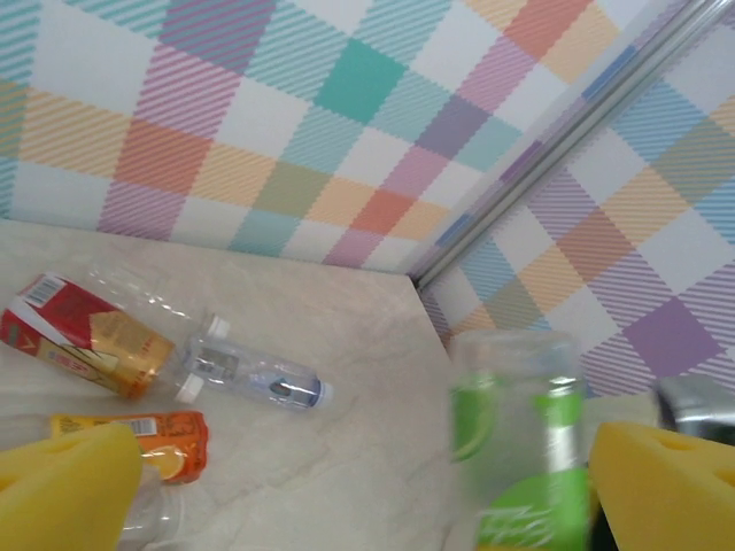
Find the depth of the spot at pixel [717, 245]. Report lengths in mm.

586

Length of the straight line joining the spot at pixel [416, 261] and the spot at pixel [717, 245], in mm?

479

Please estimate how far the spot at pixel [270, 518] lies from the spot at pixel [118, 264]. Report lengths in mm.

340

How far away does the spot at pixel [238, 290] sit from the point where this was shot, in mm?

626

